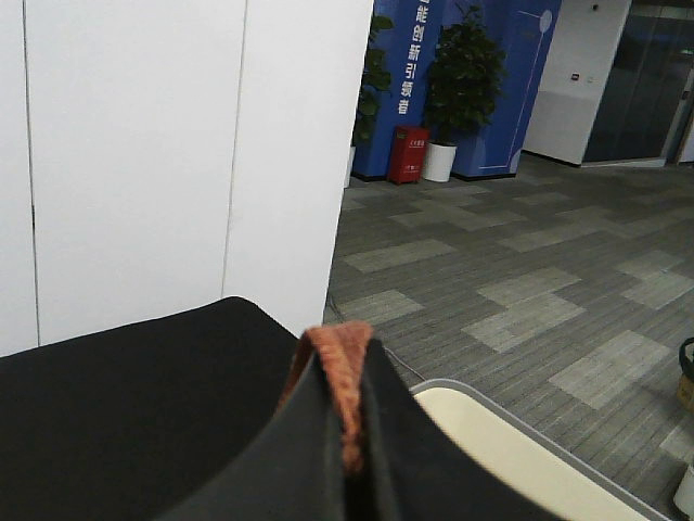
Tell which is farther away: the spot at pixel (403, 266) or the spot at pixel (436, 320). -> the spot at pixel (403, 266)
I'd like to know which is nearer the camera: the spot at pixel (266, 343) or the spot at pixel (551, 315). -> The closer one is the spot at pixel (266, 343).
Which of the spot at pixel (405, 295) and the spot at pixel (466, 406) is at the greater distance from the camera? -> My answer is the spot at pixel (405, 295).
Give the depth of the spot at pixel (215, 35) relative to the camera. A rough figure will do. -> About 1.1 meters.
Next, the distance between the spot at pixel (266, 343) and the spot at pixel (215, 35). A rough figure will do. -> It's about 0.6 meters.
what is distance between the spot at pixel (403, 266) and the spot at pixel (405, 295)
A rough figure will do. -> Roughly 0.4 meters.
